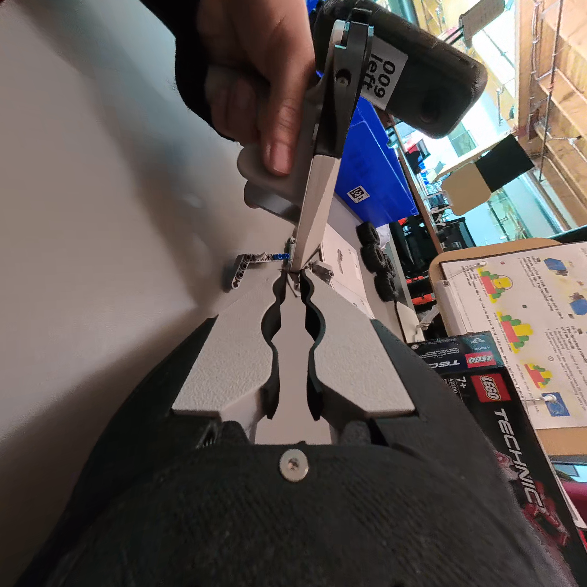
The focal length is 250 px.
The spot at pixel [475, 374] appears at a camera distance of 30.3 centimetres.
Between the spot at pixel [547, 470] and the spot at pixel [293, 152], the greater distance from the camera belongs to the spot at pixel [547, 470].
From the lens, the spot at pixel [101, 554] is about 3.9 centimetres away.
The depth of the spot at pixel [530, 38] exceeds that of the spot at pixel [511, 343] by 377.3 centimetres.
The spot at pixel [208, 85] appears at a camera distance of 15.9 centimetres.
The direct distance between the spot at pixel [208, 85] and the spot at pixel [530, 38] works out to 708.4 centimetres.
